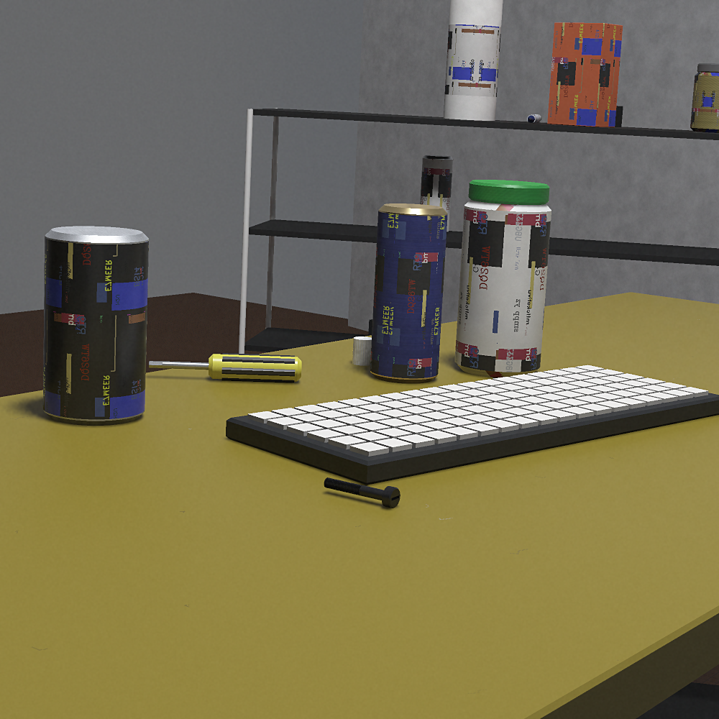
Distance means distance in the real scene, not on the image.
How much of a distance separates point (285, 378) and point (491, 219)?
205 millimetres

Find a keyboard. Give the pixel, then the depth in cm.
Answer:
[469,421], 93.0 cm

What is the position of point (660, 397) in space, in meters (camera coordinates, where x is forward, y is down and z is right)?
(1.038, 0.027, 0.212)

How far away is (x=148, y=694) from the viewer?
537 millimetres

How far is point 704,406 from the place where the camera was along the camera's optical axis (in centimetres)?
105.2

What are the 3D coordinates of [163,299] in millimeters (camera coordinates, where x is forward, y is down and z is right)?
(7091, -289, -945)

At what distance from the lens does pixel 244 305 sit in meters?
2.51

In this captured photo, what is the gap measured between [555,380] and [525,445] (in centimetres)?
16.8

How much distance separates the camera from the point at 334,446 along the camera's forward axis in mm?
862

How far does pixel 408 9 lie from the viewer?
19.934ft

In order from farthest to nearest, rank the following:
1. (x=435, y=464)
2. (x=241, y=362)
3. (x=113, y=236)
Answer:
(x=241, y=362) > (x=113, y=236) > (x=435, y=464)

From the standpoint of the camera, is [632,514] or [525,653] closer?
[525,653]

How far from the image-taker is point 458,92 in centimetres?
245.4

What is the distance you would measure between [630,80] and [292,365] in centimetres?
422.5

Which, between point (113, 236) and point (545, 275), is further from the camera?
point (545, 275)

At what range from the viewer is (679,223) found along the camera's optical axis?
195.10 inches

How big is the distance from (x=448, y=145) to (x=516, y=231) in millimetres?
4849

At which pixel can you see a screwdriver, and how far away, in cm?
[244, 367], 109.6 cm

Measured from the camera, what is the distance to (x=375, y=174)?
6.34 meters
